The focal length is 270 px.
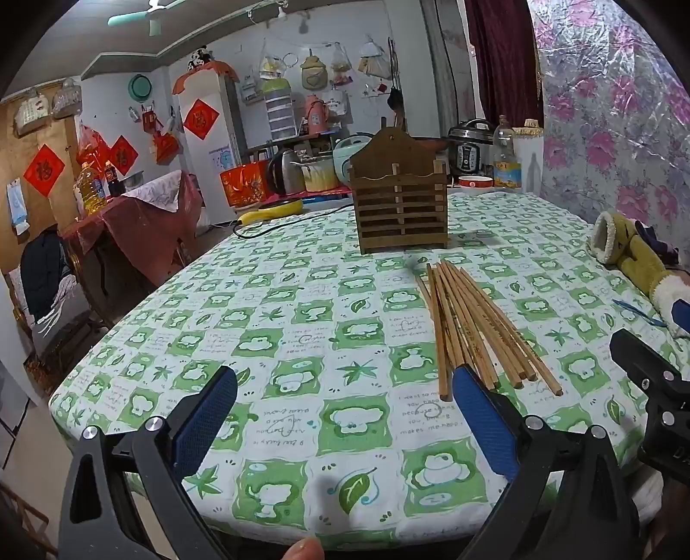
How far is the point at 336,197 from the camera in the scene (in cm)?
105.4

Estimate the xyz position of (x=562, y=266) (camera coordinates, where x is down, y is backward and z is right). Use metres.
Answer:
(-0.040, -0.289, 0.314)

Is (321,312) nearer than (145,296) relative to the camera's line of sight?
Yes

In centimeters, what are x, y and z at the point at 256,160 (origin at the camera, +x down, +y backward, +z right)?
(-130.2, -224.5, -87.1)

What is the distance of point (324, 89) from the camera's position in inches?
77.36

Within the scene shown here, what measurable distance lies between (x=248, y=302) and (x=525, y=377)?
0.997ft

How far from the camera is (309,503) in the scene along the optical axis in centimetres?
10.7

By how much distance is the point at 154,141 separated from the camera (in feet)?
6.467

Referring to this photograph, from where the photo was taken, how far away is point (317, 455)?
0.134 metres

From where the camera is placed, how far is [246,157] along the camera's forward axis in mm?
2250

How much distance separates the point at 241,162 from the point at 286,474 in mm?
2703

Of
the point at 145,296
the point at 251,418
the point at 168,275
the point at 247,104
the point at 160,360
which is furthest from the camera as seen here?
the point at 247,104

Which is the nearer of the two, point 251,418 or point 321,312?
point 251,418

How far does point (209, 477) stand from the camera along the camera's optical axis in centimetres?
11.8

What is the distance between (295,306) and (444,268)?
190 mm

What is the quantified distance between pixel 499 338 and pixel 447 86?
2.556m

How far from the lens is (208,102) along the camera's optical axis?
1.756 m
